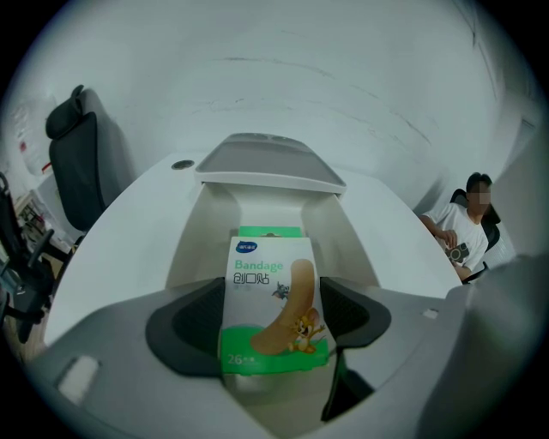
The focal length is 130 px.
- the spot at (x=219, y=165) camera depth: 14.7 cm.
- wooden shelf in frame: False.
